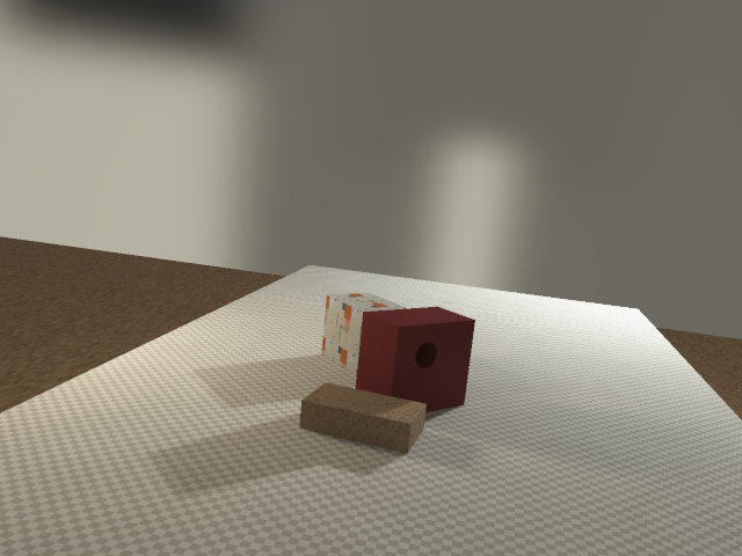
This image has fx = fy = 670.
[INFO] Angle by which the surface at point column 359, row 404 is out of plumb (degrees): 90
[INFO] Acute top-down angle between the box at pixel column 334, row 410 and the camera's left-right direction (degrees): 19
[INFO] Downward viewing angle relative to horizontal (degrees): 10
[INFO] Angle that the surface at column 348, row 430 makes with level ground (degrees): 90
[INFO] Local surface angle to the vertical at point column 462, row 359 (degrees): 0
